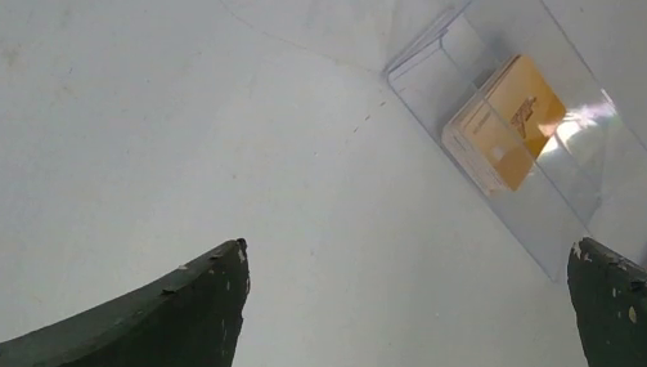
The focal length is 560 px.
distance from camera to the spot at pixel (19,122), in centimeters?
26.3 centimeters
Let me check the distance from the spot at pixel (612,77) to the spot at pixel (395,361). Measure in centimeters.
31.3 centimeters
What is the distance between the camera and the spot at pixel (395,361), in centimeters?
31.5 centimeters
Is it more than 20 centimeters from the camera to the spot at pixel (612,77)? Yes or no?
yes
